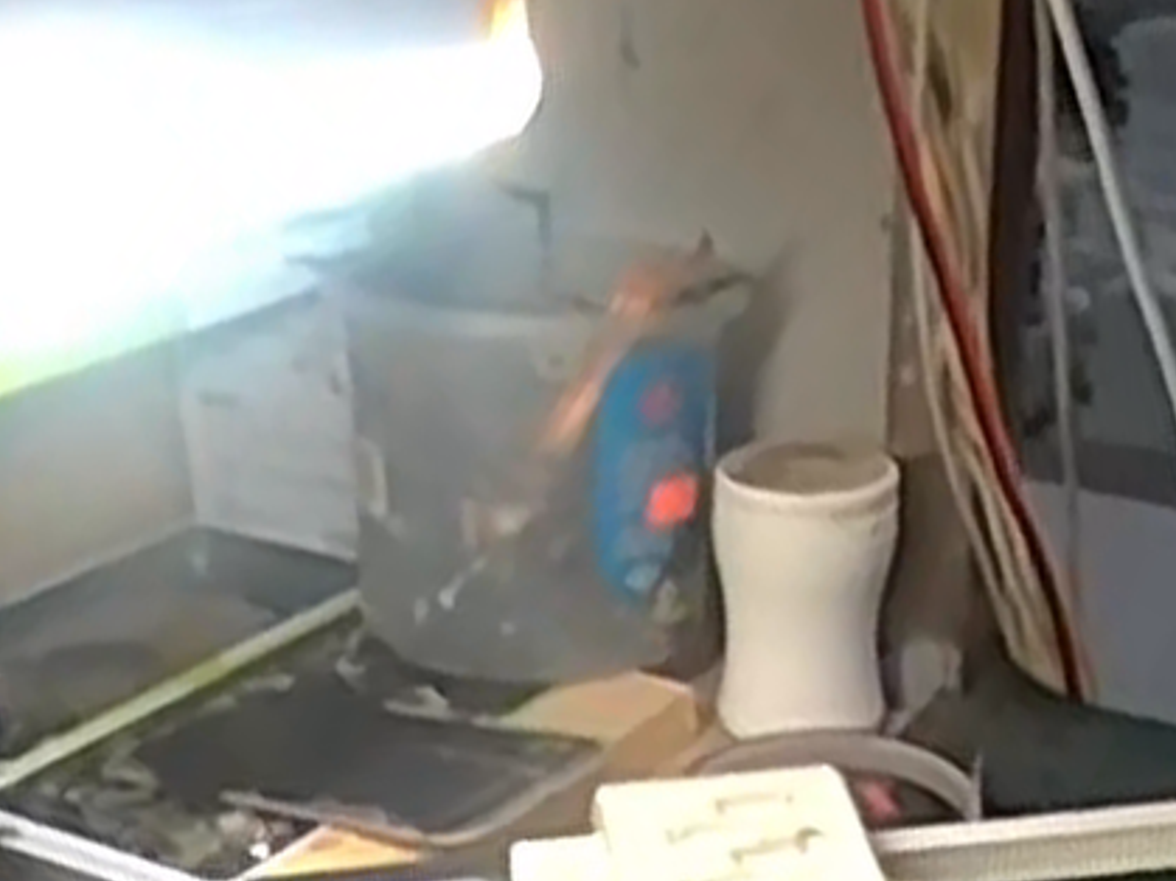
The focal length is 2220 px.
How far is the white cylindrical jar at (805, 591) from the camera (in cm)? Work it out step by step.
Edges: (805, 440), (805, 732)
Actual span ≈ 8.7 cm
Apparent span = 732 − 440 = 292 px
Depth = focal length × actual span / apparent span = 2220 × 8.7 / 292 = 66.1 cm
